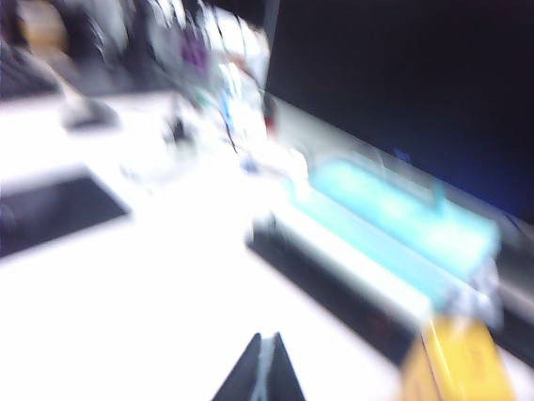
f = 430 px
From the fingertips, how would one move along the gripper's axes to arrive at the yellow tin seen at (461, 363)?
Right 5.2 in / down 9.1 in / forward 6.2 in.

